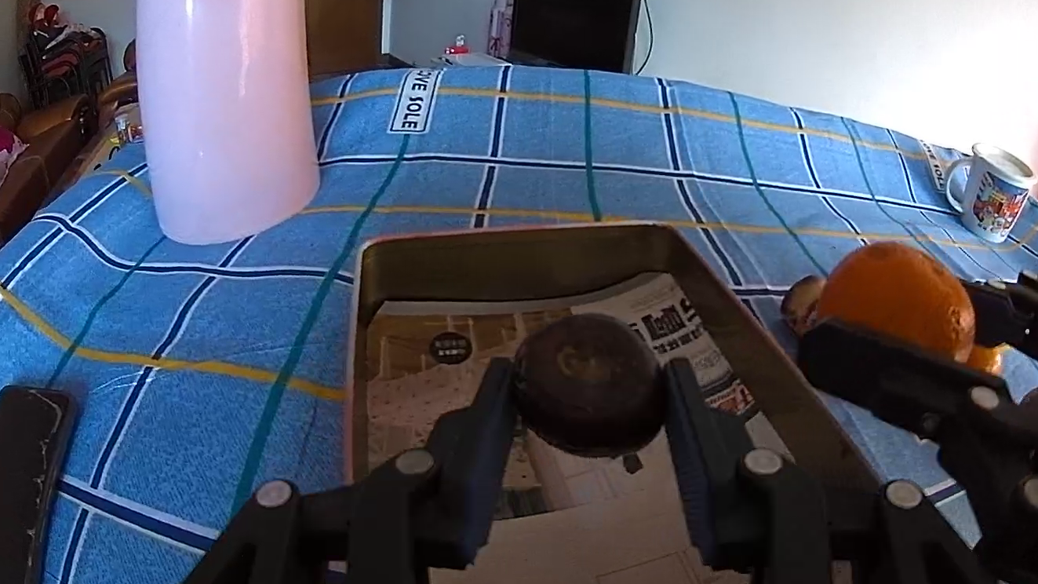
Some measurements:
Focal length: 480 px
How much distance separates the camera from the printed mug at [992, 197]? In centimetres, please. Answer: I'd estimate 40.9 cm.
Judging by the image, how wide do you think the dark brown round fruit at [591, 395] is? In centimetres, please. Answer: The dark brown round fruit at [591, 395]: about 3.4 cm.
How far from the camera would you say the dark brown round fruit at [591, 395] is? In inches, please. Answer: It's about 4.0 in away.
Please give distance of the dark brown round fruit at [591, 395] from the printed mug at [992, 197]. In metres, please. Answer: My estimate is 0.568 m.
